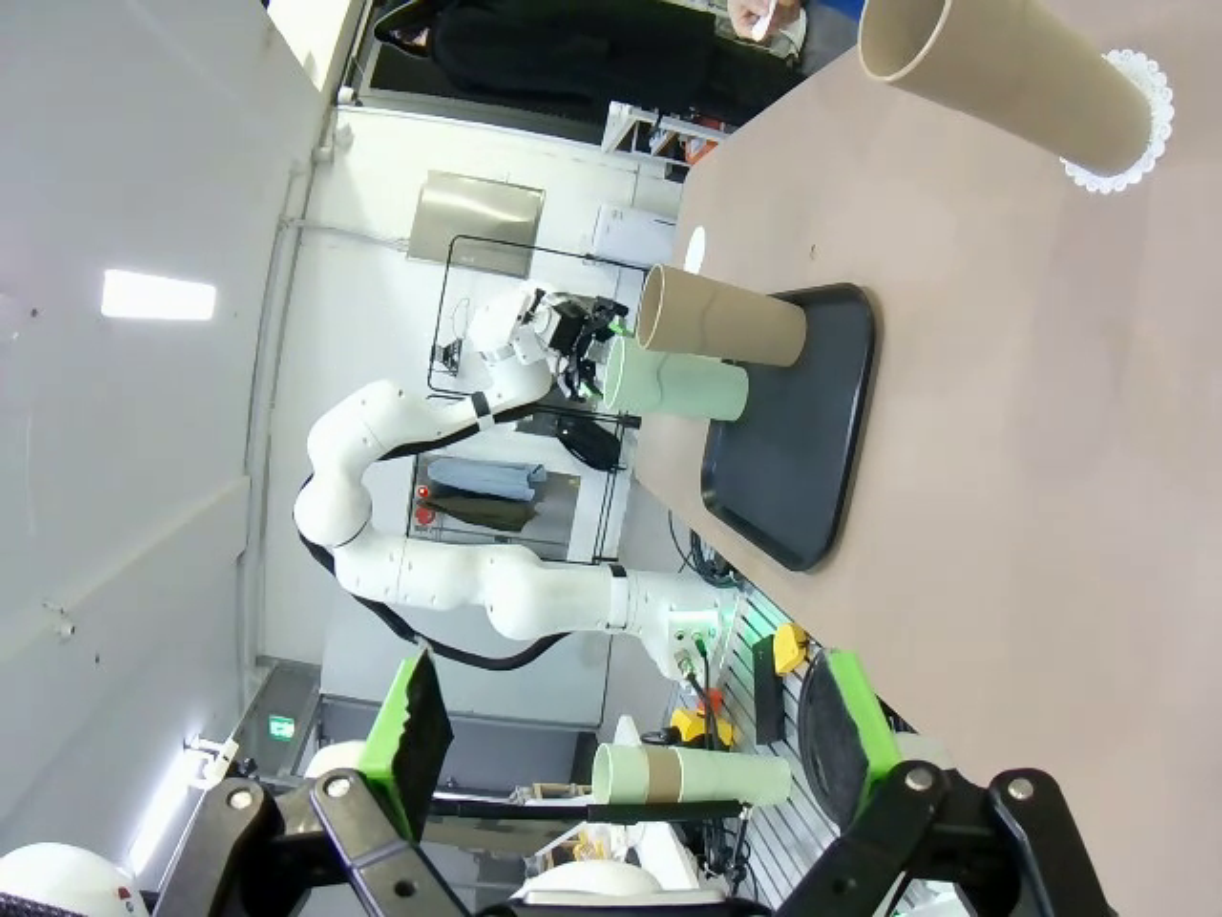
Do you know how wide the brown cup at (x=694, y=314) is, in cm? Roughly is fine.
To fit around the brown cup at (x=694, y=314), the fingers should spread 7 cm.
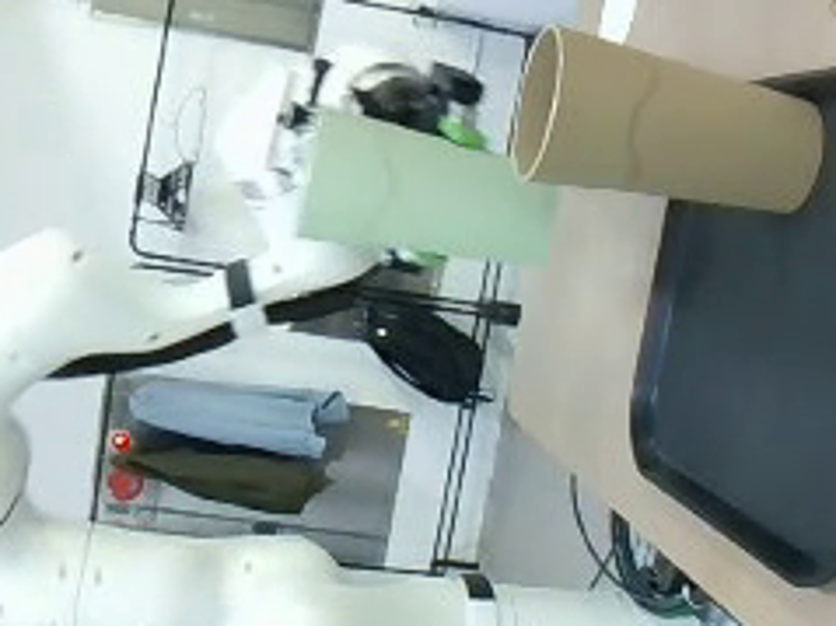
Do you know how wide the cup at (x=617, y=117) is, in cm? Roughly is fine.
To fit around the cup at (x=617, y=117), the fingers should spread 7 cm.
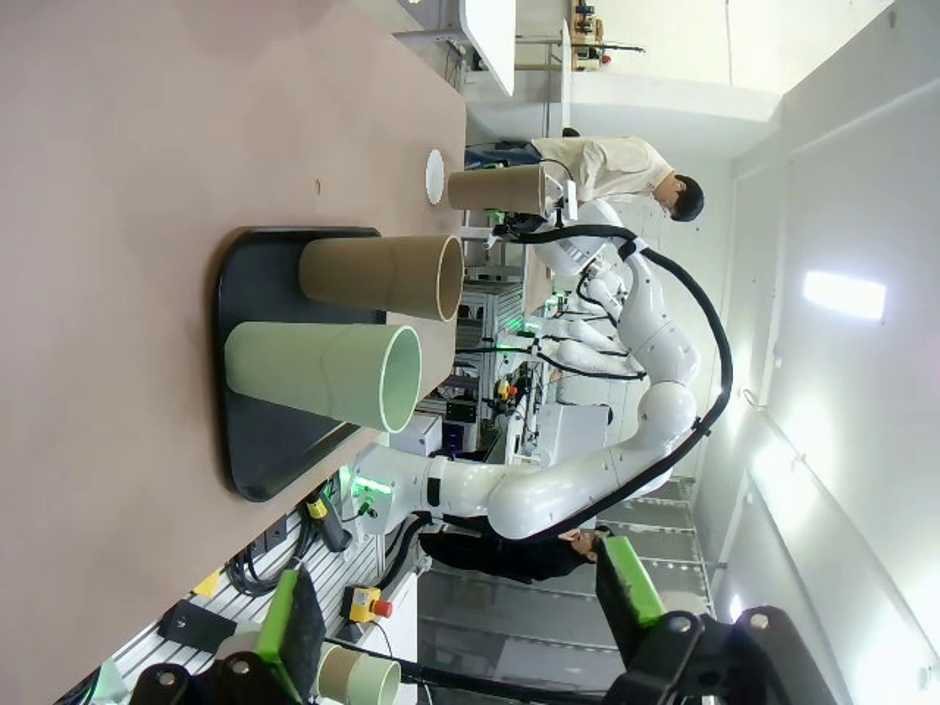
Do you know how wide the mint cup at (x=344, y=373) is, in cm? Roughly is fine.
To fit around the mint cup at (x=344, y=373), the fingers should spread 7 cm.
